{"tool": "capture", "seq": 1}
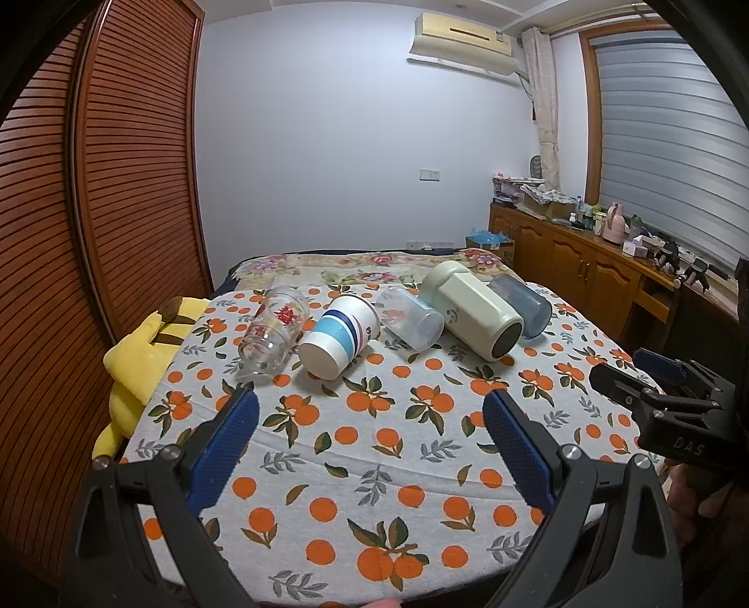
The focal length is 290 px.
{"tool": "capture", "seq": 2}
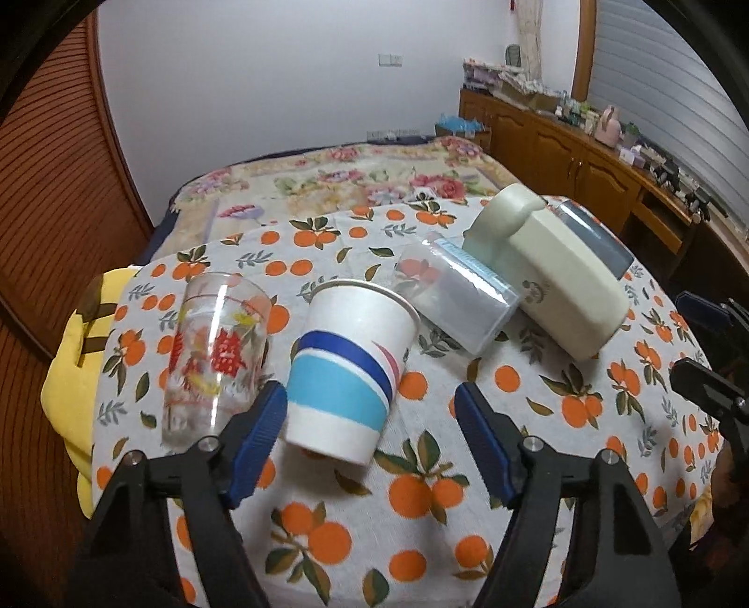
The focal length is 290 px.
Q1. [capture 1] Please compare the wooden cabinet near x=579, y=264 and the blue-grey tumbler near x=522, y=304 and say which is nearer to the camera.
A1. Out of the wooden cabinet near x=579, y=264 and the blue-grey tumbler near x=522, y=304, closest to the camera is the blue-grey tumbler.

